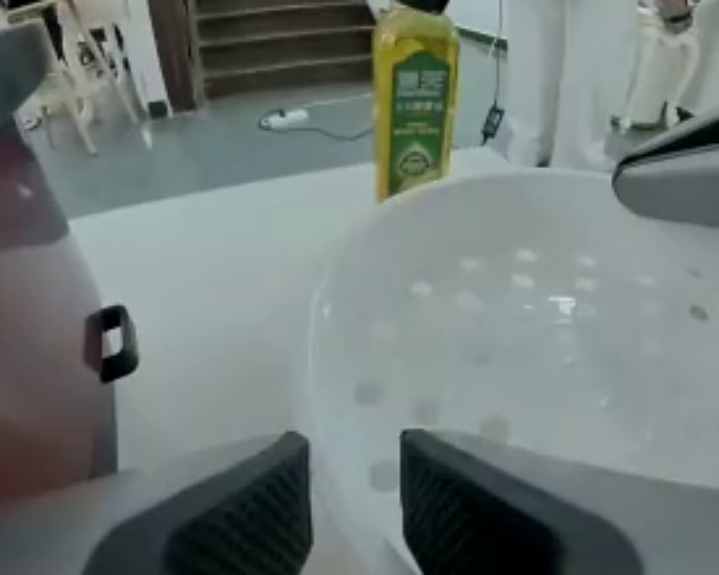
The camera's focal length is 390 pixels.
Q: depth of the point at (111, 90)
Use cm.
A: Approx. 184.0cm
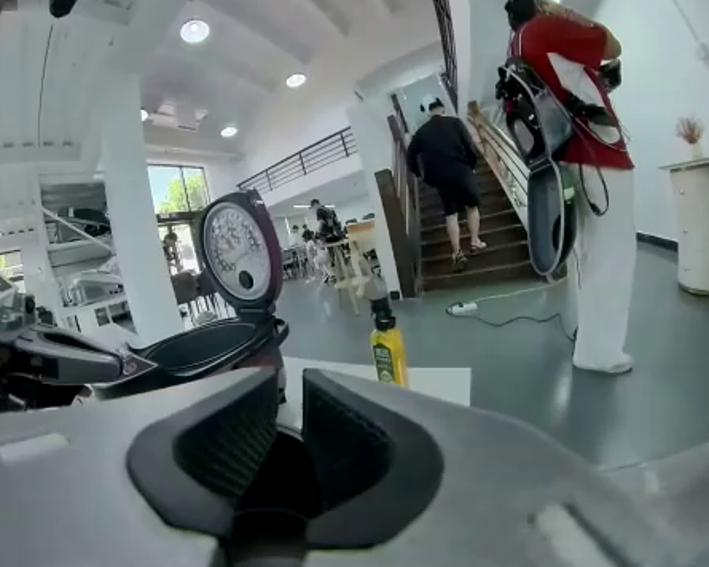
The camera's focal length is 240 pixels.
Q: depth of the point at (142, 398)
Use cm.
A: Approx. 5.3cm
